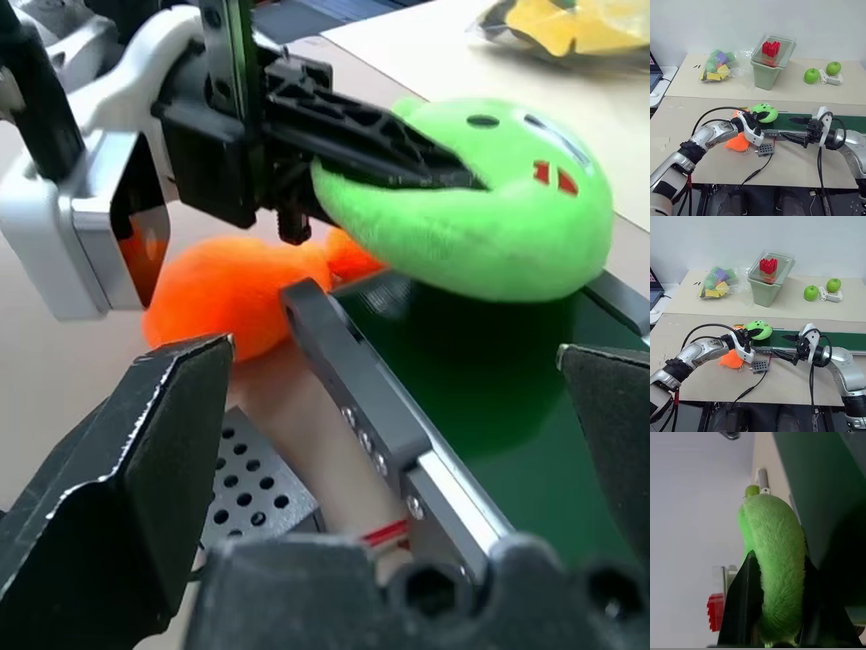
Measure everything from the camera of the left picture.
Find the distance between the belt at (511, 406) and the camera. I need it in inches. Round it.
The belt at (511, 406) sits about 7 in away.
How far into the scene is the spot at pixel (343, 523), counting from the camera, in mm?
About 218 mm from the camera.
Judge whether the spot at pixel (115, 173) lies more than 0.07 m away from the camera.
yes
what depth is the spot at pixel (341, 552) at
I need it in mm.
Looks like 49 mm.
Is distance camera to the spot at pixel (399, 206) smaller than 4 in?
no
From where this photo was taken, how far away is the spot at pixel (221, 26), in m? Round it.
About 0.15 m.
